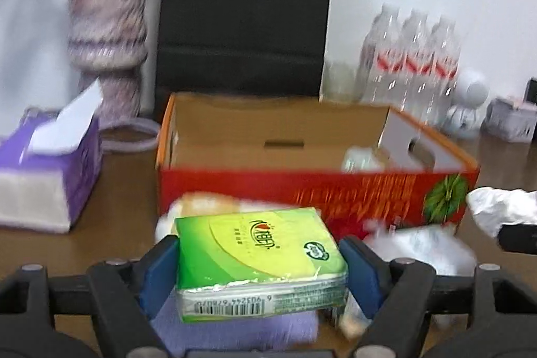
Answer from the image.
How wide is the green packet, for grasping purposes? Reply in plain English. Width-wise, the green packet comes in at 5.9 centimetres.
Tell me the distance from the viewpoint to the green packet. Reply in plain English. The camera's distance to the green packet comes out to 13.3 centimetres.
